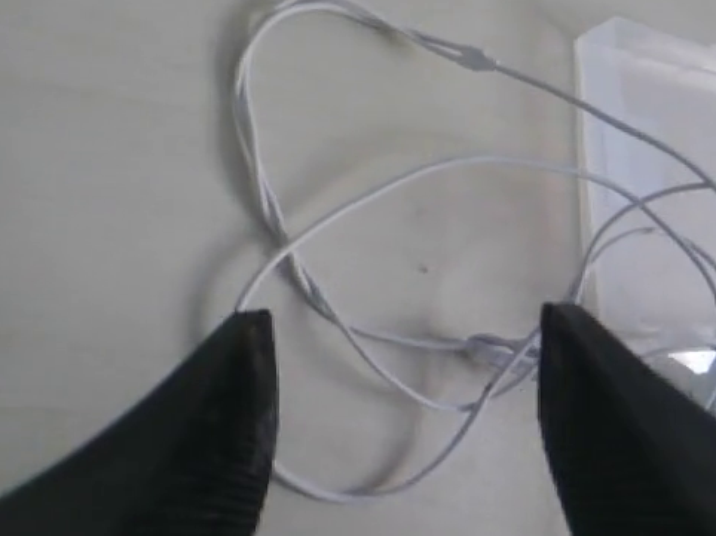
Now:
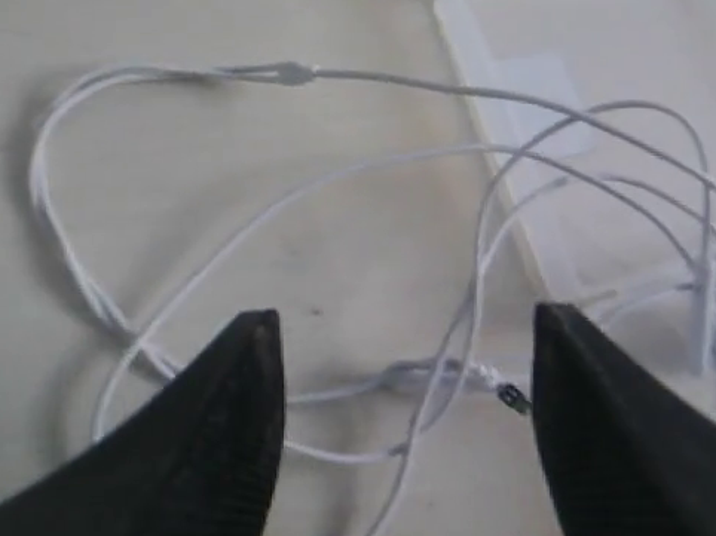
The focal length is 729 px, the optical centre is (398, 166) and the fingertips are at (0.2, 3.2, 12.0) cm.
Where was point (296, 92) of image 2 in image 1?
[462, 74]
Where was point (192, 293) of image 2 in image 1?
[338, 219]
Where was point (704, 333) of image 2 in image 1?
out of view
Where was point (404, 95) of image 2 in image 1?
[536, 109]
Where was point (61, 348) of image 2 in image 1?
[222, 227]
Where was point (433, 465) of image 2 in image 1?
[495, 429]
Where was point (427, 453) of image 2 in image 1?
[491, 417]
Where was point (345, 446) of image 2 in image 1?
[422, 391]
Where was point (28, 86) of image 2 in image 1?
out of view
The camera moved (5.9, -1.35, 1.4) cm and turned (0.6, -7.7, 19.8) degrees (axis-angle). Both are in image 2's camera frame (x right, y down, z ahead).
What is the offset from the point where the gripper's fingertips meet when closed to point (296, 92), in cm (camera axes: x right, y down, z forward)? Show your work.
In image 1: (462, 74)
Lens distortion: small
With the camera's turn undone = (462, 74) rotated by (-0.6, 7.7, -19.8) degrees = (526, 47)
Disparity in x = 526 - 296 = 230 px
Pixels from centre = 526 - 398 = 128 px
Depth = (focal length * move right - pixels from centre * move ahead) / disparity = (729 * 5.9 - 128 * 1.4) / 230 = (4301.1 - 179.2) / 230 = 4121.9 / 230 = 17.9 cm
Right of the camera = (x - centre x) * depth / focal length = (296 - 398) * 17.9 / 729 = -2.5 cm
Down from the camera = (y - centre y) * depth / focal length = (92 - 166) * 17.9 / 729 = -1.8 cm
Offset = (right, down, depth) - fingertips = (-2.5, -1.8, 17.9) - (0.2, 3.2, 12.0) = (-2.7, -5.0, 5.9) cm
If I closed now, would that point be between the fingertips? no
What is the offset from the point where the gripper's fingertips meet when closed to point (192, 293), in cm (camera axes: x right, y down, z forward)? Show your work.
In image 1: (338, 219)
Lens distortion: small
With the camera's turn undone = (338, 219) rotated by (-0.6, 7.7, -19.8) degrees = (457, 227)
Disparity in x = 457 - 192 = 265 px
Pixels from centre = 457 - 398 = 59 px
Depth = (focal length * move right - pixels from centre * move ahead) / disparity = (729 * 5.9 - 59 * 1.4) / 265 = (4301.1 - 82.6) / 265 = 4218.5 / 265 = 15.9 cm
Right of the camera = (x - centre x) * depth / focal length = (192 - 398) * 15.9 / 729 = -4.5 cm
Down from the camera = (y - centre y) * depth / focal length = (293 - 166) * 15.9 / 729 = 2.8 cm
Offset = (right, down, depth) - fingertips = (-4.5, 2.8, 15.9) - (0.2, 3.2, 12.0) = (-4.7, -0.4, 3.9) cm
If I closed now, would that point be between the fingertips? no
